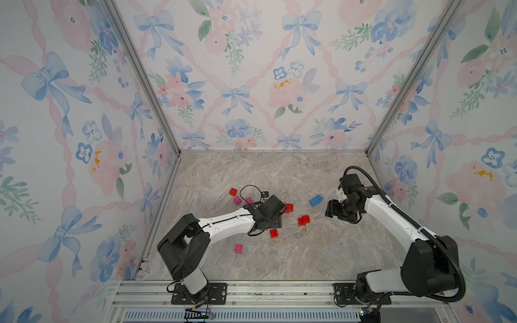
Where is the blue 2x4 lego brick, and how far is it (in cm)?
(315, 200), 99.3 cm
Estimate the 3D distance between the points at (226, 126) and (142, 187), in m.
0.522
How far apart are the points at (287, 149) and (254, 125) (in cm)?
27.0
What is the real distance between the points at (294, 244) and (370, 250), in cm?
32.6
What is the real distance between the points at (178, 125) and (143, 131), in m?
0.223
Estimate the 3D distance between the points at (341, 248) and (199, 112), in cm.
95.2
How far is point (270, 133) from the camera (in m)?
1.164
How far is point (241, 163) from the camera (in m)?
1.174
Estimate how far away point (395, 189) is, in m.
1.041
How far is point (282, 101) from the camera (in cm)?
101.4
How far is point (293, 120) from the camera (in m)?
1.101
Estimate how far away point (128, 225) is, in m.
0.815
